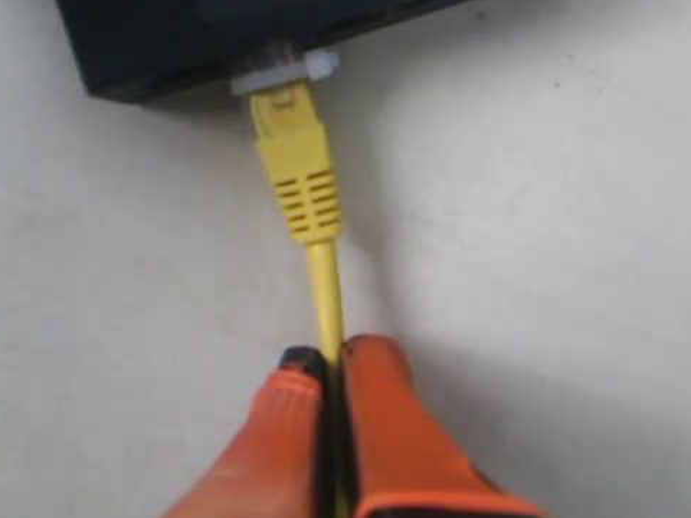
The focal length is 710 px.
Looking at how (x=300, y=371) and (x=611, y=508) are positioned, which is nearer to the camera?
(x=300, y=371)

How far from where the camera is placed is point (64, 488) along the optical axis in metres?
0.140

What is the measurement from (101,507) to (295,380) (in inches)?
2.50

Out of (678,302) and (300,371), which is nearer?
(300,371)

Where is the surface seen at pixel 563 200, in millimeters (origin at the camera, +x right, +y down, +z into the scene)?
(41, -11, 133)

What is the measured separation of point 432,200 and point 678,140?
4.6cm

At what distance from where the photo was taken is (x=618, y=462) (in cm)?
14.2

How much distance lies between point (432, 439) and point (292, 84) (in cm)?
5.5

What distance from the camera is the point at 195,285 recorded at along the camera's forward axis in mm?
134

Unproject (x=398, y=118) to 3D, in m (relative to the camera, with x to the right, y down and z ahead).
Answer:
(0.010, -0.026, 0.130)

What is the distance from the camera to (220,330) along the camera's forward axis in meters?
0.136

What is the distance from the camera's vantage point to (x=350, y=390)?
0.098m

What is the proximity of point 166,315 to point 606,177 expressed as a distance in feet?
0.284

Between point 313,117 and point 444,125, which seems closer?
point 313,117

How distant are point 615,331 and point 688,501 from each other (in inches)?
1.45

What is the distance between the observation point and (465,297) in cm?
13.6

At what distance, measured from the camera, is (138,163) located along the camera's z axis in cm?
13.0

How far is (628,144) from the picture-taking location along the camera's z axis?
13.2cm

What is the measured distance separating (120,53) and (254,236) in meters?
0.044

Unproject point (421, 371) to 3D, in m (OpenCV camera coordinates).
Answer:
(0.014, 0.021, 0.138)

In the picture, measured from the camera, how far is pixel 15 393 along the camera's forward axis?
0.448 ft
